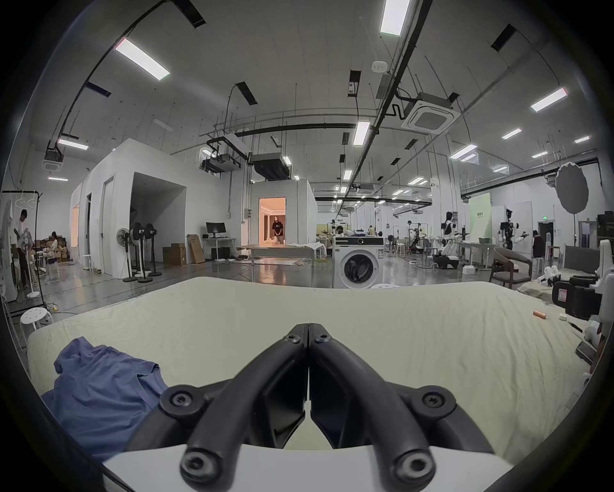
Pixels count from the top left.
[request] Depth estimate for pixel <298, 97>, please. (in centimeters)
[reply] 456.9 cm
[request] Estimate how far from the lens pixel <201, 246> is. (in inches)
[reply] 212.3 in
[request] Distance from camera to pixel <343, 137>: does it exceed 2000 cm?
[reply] nope
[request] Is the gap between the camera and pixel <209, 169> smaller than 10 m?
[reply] yep
